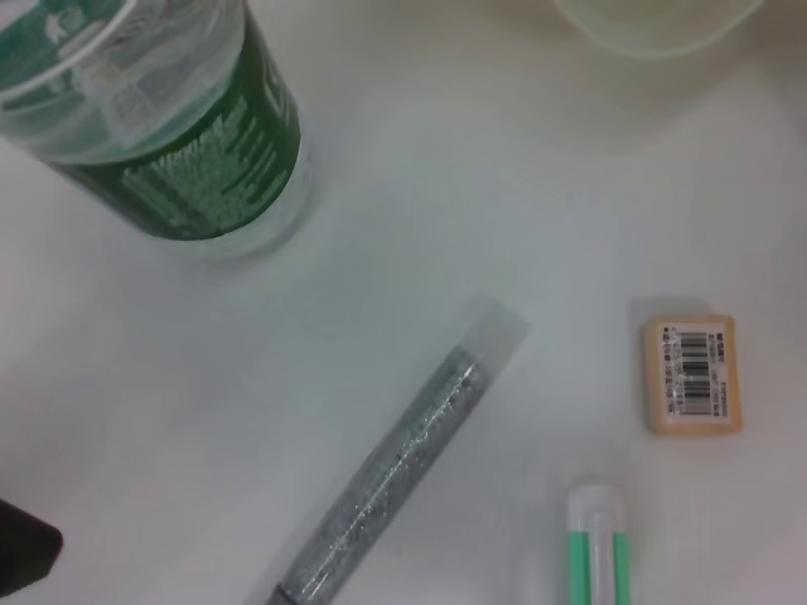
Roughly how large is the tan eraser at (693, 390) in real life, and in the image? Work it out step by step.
Physical span ≈ 3.1 cm
Endpoints: (690, 316), (696, 433)
Span in pixels = sqrt((696 - 690)^2 + (433 - 316)^2) = 117 px
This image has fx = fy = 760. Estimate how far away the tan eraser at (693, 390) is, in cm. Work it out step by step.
Depth = focal length * physical span / span in pixels = 760 * 3.1 / 117 = 20.1 cm
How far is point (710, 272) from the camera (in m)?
0.221
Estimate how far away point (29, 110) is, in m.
0.133
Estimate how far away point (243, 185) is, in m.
0.185
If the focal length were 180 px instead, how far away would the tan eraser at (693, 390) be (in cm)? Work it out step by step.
Depth = focal length * physical span / span in pixels = 180 * 3.1 / 117 = 4.8 cm
